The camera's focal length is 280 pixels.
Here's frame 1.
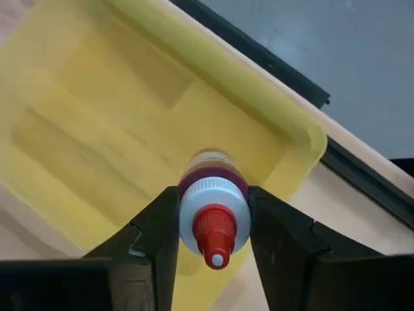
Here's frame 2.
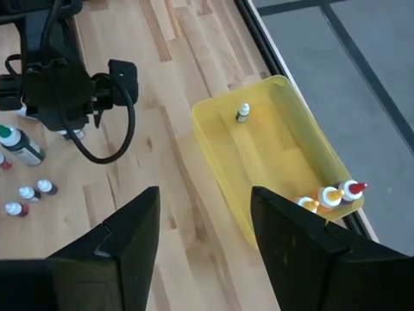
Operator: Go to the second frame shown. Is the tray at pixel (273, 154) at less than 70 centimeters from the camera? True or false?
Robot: True.
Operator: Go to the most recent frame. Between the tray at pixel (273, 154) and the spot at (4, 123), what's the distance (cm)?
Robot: About 48.6 centimeters apart.
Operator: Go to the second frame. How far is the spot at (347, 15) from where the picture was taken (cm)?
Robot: The camera is 191.8 centimeters from the spot at (347, 15).
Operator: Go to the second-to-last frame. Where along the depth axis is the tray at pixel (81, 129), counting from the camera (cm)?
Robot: The tray at pixel (81, 129) sits about 27.7 centimeters away.
